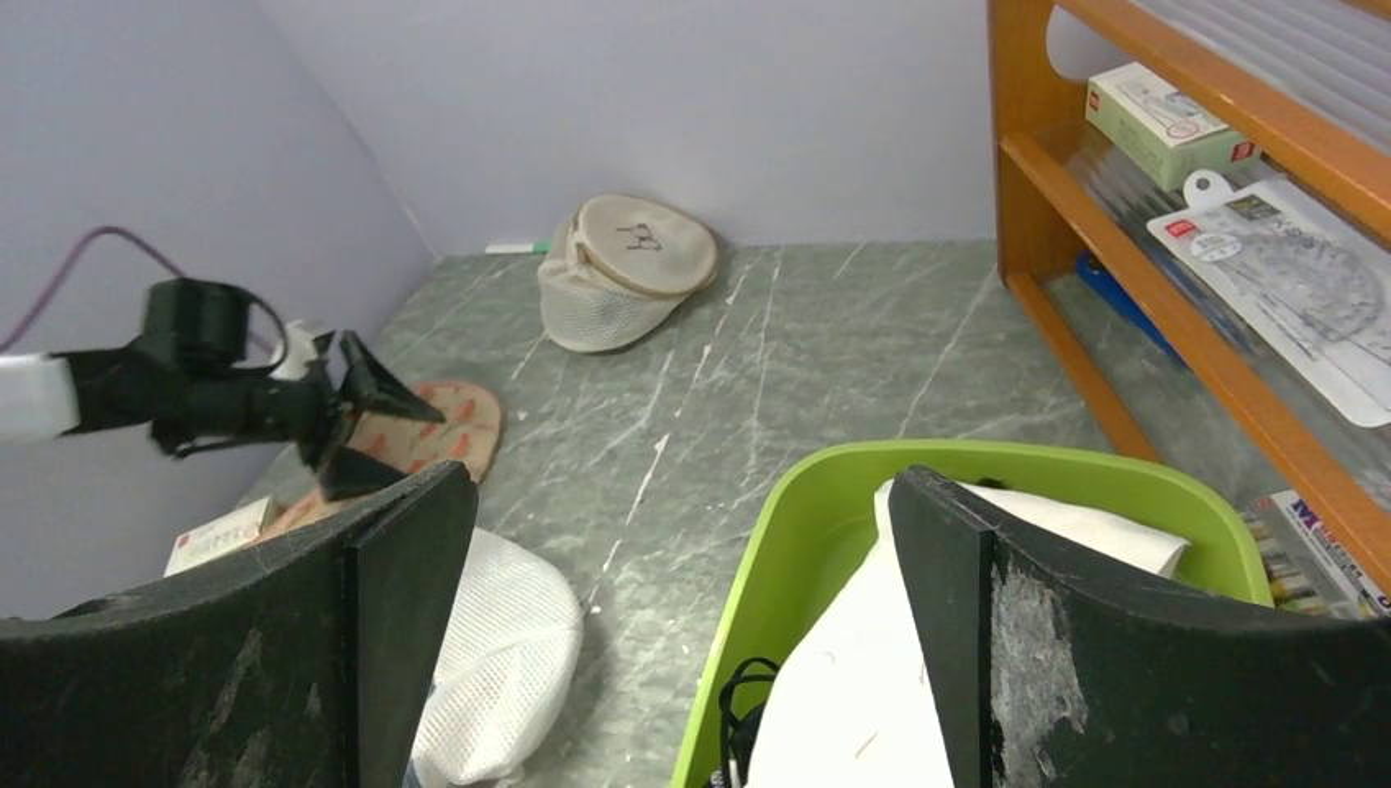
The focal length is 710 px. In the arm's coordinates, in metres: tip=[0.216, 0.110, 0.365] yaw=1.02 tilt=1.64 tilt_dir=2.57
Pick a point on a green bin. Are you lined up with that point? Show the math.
Green bin: pixel (814, 534)
Spot straight below the gripper: below the picture
Offset right in the picture ~ -0.019 m
Offset up in the picture ~ 0.191 m
Picture right, in the arm's axes = (cos(yaw), sin(yaw)) = (cos(1.02), sin(1.02)) = (0.523, 0.852)
Picture up, in the arm's axes = (-sin(yaw), cos(yaw)) = (-0.852, 0.523)
Move = offset right * picture right + offset up * picture up = -0.019 * (0.523, 0.852) + 0.191 * (-0.852, 0.523) = (-0.173, 0.084) m
Target = tip + move = (0.216, 0.110) + (-0.173, 0.084) = (0.043, 0.194) m
Length of the move = sqrt((-0.173)**2 + 0.084**2) = 0.192 m
Lined up (within 0.02 m)? 0.192 >= 0.02, so no
